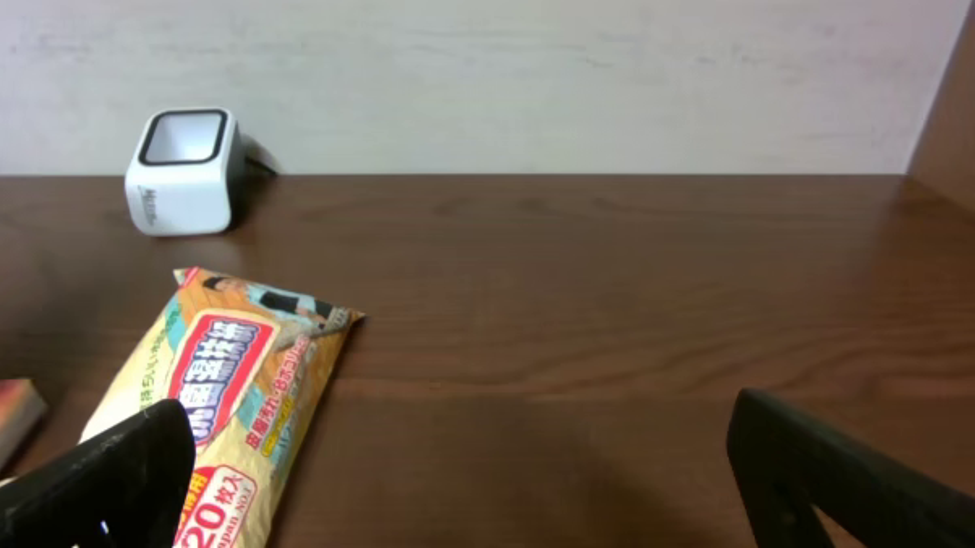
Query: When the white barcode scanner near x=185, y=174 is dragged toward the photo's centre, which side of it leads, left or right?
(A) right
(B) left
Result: A
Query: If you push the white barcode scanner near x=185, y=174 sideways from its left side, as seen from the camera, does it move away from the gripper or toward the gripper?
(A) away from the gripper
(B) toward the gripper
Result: B
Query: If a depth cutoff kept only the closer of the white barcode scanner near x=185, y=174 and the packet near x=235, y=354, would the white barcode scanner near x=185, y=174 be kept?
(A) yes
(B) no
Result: B
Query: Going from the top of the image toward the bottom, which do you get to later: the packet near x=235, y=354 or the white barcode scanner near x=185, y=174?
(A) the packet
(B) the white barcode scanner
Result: A
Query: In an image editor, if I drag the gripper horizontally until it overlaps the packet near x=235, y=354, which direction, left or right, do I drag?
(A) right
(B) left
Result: B
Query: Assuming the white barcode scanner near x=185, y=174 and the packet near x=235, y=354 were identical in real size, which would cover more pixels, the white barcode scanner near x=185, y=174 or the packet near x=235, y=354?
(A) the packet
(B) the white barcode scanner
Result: A
